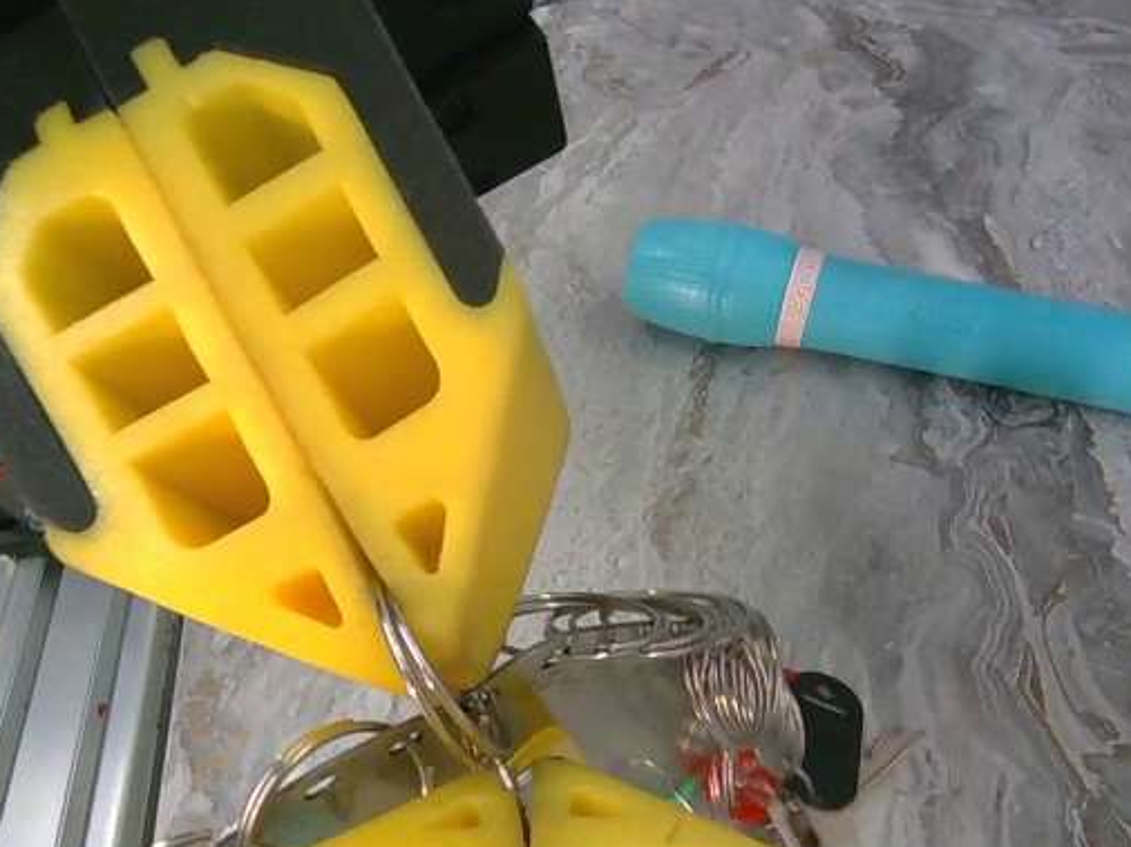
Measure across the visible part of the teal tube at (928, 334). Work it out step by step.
Real size ≈ 3.3 cm
Opposite edges: (922, 369), (940, 277)
Size in the image = √((940 − 922)² + (369 − 277)²) = 94 px
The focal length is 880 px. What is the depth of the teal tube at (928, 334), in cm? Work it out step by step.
Depth = focal length × real size / size in the image = 880 × 3.3 / 94 = 30.9 cm
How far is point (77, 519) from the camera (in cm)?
8.0
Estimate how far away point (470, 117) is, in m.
0.130
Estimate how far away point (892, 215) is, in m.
0.380
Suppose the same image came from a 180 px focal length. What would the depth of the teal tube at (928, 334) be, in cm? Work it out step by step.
Depth = focal length × real size / size in the image = 180 × 3.3 / 94 = 6.3 cm
